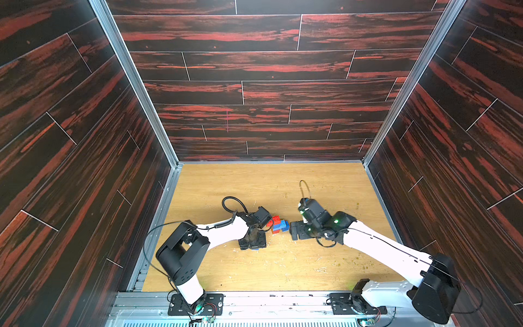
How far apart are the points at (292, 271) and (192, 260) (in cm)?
51.8
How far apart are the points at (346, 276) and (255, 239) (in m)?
0.413
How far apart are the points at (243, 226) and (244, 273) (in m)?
0.325
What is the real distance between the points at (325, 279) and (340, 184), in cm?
53.0
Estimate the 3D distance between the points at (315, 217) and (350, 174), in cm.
67.0
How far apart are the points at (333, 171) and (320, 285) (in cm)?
63.5
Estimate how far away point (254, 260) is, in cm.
86.2
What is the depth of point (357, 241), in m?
0.511
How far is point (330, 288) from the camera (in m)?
0.796
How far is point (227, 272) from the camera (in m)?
0.834
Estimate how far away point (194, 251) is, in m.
0.457
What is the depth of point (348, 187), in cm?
111.0
